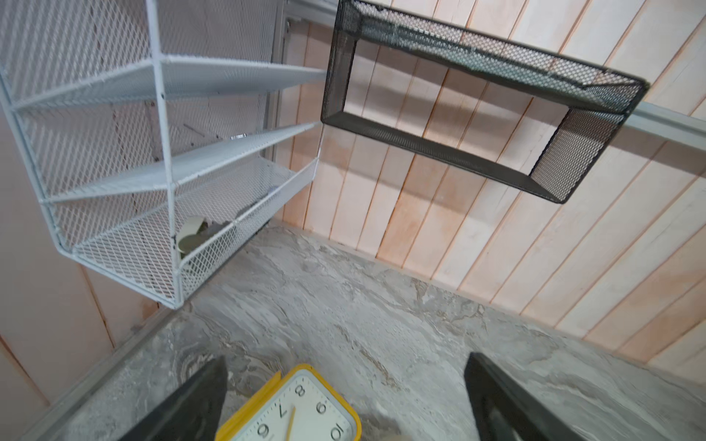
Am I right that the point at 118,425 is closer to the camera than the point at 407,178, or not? Yes.
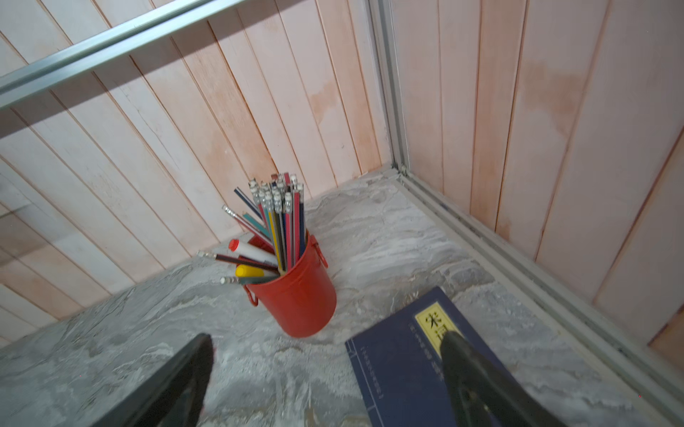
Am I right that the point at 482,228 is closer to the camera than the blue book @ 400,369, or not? No.
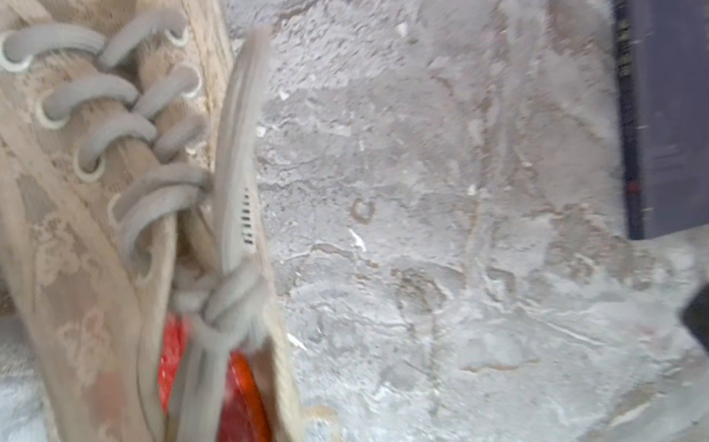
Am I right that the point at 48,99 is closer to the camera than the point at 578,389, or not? Yes.
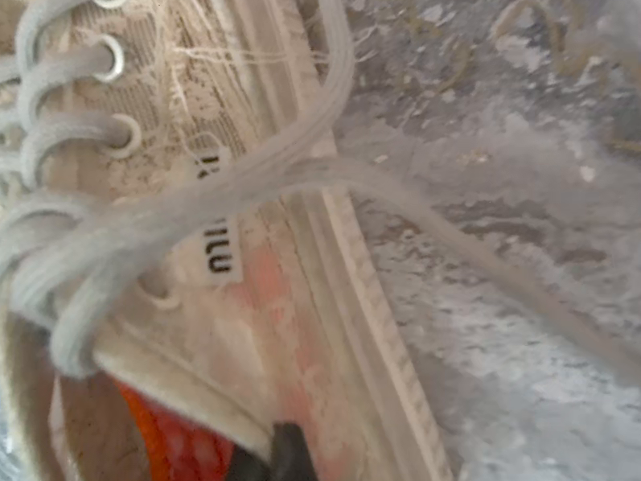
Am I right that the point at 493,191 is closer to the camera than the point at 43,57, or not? No.
